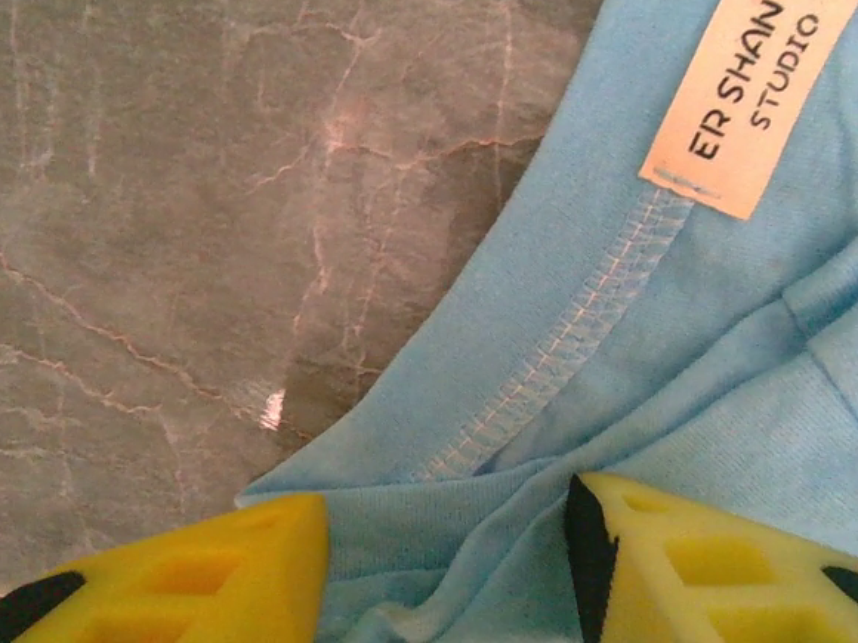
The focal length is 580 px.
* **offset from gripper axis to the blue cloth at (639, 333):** right by 29mm and up by 27mm
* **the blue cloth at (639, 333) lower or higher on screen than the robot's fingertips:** higher
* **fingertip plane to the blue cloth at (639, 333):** 8mm
